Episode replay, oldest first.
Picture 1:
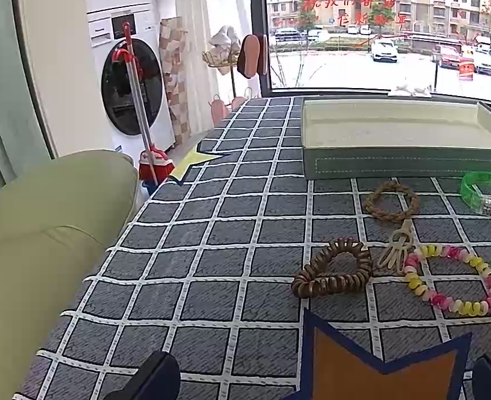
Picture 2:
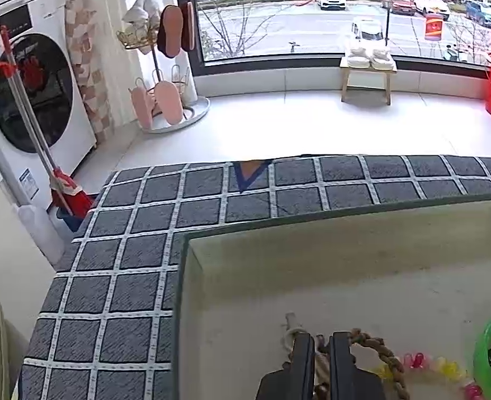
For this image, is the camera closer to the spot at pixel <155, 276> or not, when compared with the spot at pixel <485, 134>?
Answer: Yep
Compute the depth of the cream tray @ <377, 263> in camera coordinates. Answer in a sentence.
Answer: In this image, the depth of the cream tray @ <377, 263> is roughly 22.2 cm.
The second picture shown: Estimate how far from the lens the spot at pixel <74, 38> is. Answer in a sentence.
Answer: The range from the camera to the spot at pixel <74, 38> is 137.0 cm.
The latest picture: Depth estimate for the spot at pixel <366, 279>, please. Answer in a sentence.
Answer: The spot at pixel <366, 279> sits 21.5 cm from the camera.
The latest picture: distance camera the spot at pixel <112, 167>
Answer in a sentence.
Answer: The z-distance from the camera to the spot at pixel <112, 167> is 152.0 cm.
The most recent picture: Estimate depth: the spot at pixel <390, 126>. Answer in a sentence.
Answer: In camera coordinates, the spot at pixel <390, 126> has a depth of 145.0 cm.
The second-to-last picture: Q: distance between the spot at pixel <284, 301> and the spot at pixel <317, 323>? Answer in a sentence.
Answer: The distance from the spot at pixel <284, 301> to the spot at pixel <317, 323> is 2.9 cm.
